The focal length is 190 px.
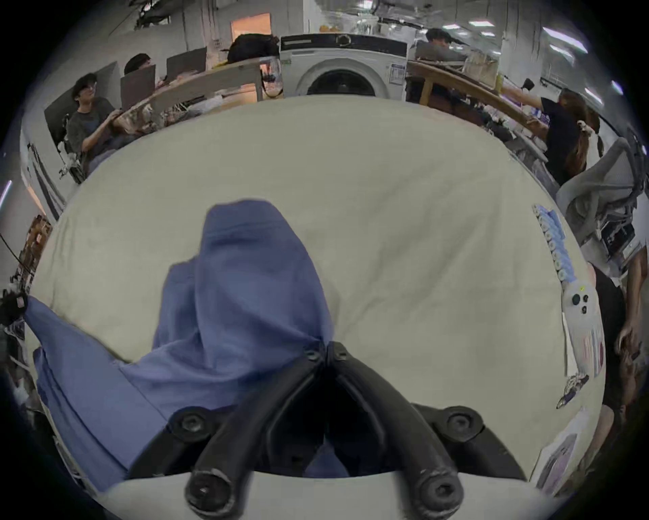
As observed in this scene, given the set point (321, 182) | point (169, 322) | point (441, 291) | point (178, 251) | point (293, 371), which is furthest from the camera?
point (321, 182)

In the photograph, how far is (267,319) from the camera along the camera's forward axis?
108 mm

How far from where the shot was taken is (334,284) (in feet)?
0.474

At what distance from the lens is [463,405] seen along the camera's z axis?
0.088 meters

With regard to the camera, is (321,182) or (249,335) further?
(321,182)

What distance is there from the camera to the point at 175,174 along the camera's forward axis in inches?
10.49

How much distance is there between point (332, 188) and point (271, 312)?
0.500 ft

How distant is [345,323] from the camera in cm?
12.8

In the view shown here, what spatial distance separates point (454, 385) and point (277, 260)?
0.514 ft

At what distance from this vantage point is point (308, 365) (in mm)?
83

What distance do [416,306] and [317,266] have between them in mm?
83

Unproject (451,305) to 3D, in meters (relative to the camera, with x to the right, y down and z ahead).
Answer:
(0.102, 0.036, 0.130)

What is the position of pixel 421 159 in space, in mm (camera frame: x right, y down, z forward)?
(151, -156, 249)

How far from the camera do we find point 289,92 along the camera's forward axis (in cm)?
72.2

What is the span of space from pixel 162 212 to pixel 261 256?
0.220m

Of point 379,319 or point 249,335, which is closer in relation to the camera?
point 249,335

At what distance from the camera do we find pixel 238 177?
232mm

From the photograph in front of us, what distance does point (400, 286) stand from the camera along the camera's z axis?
5.56 inches

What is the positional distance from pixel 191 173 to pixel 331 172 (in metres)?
0.242

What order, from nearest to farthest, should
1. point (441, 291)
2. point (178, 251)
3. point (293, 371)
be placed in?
point (293, 371)
point (441, 291)
point (178, 251)

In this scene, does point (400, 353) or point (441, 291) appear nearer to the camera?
point (400, 353)

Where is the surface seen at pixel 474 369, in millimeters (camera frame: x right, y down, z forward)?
(114, 83, 101)

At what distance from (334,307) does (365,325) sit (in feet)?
0.083
